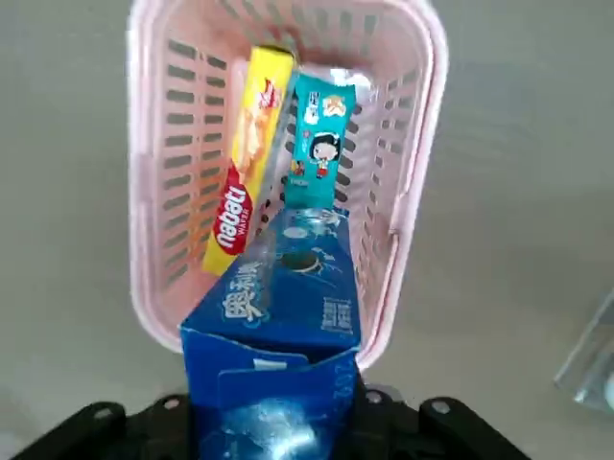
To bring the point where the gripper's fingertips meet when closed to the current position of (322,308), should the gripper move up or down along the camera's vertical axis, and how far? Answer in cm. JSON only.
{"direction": "up", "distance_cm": 3.0}

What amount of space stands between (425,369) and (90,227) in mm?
439

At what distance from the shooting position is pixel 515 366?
1.444ft

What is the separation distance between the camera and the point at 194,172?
33.0 centimetres

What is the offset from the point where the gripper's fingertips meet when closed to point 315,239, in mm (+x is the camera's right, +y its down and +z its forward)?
(12, -51, 36)

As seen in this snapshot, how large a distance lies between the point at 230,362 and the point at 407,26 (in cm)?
21.9

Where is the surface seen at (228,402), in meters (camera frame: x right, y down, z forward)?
(-0.023, 0.049, 0.105)

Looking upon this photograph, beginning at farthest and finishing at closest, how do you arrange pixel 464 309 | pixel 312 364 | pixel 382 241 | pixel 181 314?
pixel 464 309, pixel 181 314, pixel 382 241, pixel 312 364

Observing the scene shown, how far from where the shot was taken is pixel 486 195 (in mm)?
387

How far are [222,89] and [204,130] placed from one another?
0.165ft

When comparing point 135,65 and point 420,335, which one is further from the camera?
point 420,335

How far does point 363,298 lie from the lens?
1.087ft

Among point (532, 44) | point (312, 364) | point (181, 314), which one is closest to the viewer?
point (312, 364)

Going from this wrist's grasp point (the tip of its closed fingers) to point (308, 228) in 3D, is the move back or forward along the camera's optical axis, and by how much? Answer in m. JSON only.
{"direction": "forward", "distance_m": 0.054}

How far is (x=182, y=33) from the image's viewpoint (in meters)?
0.263

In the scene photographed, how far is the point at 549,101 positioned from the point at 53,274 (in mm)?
592

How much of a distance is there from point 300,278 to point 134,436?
0.071 m

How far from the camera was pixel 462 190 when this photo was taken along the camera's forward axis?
15.28 inches

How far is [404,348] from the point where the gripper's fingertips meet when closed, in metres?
0.329

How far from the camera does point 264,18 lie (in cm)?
27.3

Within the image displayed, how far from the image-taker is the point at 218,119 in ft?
1.188

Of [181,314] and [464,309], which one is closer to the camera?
[181,314]

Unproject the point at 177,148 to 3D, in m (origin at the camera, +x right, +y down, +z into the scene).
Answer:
(-0.104, -0.067, 0.296)

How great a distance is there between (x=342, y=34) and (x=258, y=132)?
0.328 feet

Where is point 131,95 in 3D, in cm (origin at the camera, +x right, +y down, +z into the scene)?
(-11.6, -9.0, 24.2)

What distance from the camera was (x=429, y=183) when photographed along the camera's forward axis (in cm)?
39.0

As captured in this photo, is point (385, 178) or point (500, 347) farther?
point (500, 347)
